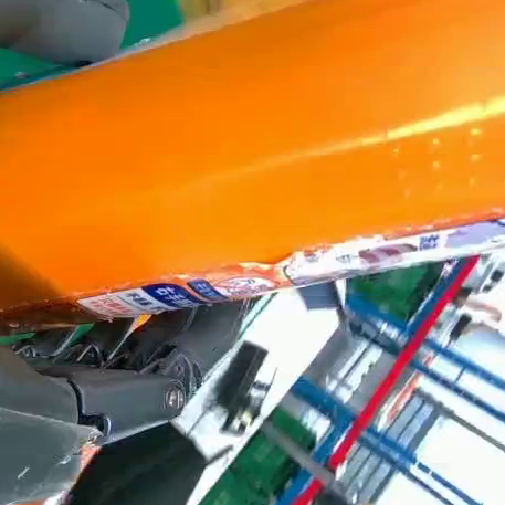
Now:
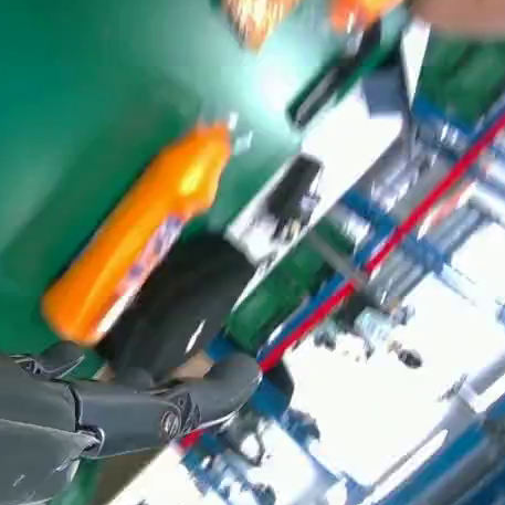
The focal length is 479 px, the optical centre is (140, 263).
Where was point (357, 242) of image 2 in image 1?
[318, 436]
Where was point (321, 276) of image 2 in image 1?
[285, 475]
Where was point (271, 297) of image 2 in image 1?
[233, 499]
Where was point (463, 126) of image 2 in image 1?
[397, 322]
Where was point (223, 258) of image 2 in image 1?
[169, 450]
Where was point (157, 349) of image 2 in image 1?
out of view
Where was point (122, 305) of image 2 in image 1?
out of view
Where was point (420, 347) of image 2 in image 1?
out of view
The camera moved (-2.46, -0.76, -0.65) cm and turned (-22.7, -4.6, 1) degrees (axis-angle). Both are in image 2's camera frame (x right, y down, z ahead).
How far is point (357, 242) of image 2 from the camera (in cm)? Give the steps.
In image 1: (318, 436)
Lens distortion: small
Without the rotation = (318, 436) rotated by (22.7, 4.6, -1) degrees = (353, 238)
Parallax in x = 353 - 357 = -4 px, too small to triangulate
Estimated depth ≈ 237.6 cm
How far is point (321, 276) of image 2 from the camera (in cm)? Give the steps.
In image 1: (285, 475)
Lens distortion: small
Without the rotation = (285, 475) rotated by (22.7, 4.6, -1) degrees = (316, 273)
Parallax in x = 316 - 321 = -5 px, too small to triangulate
Estimated depth ≈ 237.3 cm
